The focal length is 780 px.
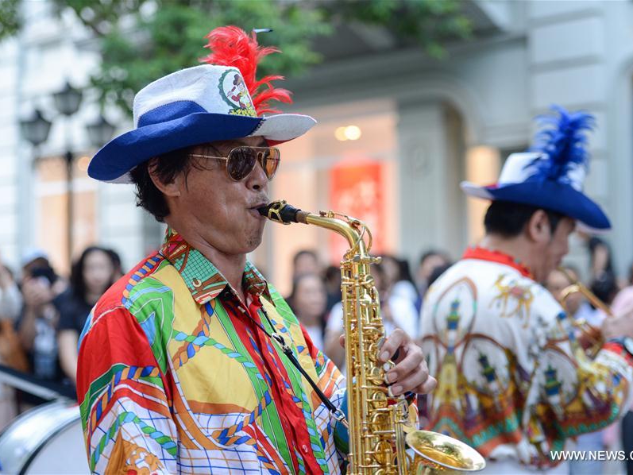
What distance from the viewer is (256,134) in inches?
90.3

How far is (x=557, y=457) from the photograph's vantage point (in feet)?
11.3

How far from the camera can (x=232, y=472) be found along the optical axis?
77.3 inches

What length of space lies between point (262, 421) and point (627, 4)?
10.6m

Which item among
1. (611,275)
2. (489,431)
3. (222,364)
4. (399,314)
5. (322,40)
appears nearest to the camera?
(222,364)

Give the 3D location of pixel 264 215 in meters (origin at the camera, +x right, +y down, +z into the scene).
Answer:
(-0.15, -0.06, 2.28)

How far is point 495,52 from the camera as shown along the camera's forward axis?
40.9ft

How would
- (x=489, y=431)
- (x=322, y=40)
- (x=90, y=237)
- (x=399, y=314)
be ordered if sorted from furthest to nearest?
(x=90, y=237) > (x=322, y=40) > (x=399, y=314) > (x=489, y=431)

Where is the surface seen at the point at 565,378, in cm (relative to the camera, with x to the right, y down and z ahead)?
(107, 61, 335)

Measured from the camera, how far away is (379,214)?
14.5m

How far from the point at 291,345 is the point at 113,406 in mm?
686

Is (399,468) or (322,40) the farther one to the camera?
(322,40)

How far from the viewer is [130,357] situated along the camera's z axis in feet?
6.32

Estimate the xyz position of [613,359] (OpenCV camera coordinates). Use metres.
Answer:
(1.36, 0.56, 3.57)

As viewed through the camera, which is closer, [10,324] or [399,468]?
[399,468]

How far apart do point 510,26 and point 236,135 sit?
11.0 metres

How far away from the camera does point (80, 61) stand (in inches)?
684

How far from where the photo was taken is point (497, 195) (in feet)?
12.2

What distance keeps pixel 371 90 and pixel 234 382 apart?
39.1 ft

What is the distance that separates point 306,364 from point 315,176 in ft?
44.0

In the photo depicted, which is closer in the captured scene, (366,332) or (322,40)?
(366,332)

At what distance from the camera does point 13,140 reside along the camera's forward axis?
1902 cm

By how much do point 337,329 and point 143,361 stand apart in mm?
4063
